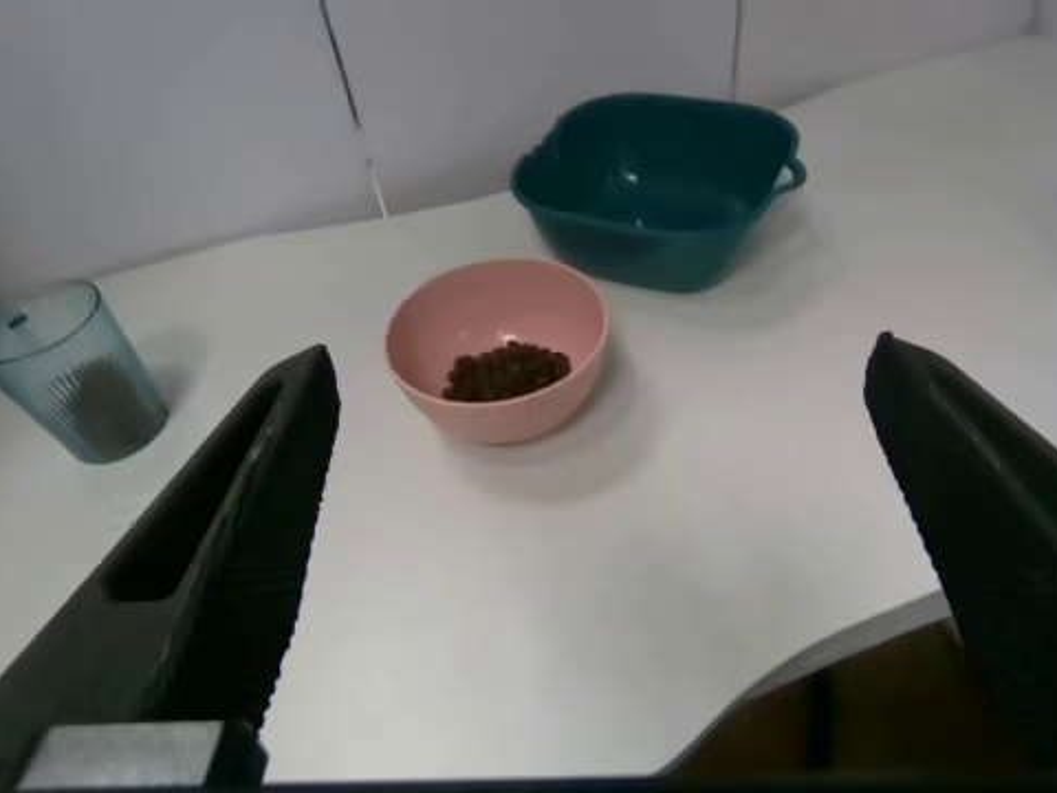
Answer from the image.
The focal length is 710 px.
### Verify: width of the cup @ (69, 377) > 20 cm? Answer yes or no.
no

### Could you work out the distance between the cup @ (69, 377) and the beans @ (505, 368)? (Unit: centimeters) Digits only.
27.8

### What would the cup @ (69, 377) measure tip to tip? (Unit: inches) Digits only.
5.1

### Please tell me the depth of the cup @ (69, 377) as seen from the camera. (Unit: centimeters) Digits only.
44.8

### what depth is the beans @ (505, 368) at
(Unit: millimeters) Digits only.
489

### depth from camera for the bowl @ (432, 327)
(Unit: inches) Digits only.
19.7

